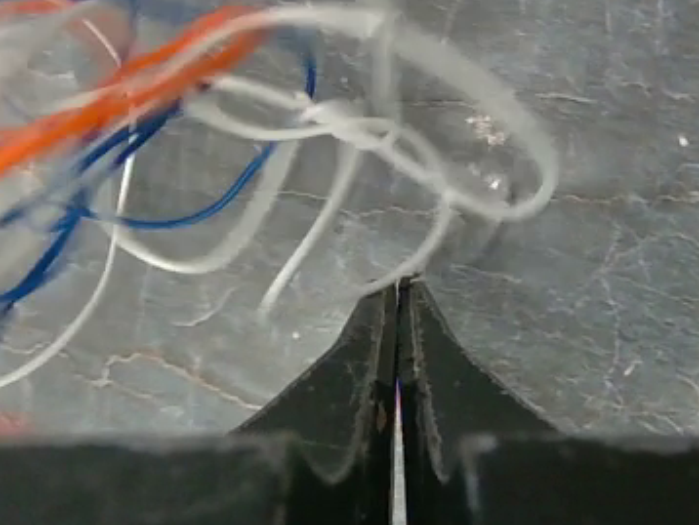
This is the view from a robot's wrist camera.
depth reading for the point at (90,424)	201 mm.
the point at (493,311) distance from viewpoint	156 mm.
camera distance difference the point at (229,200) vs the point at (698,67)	43 mm.
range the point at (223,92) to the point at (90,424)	91 mm.
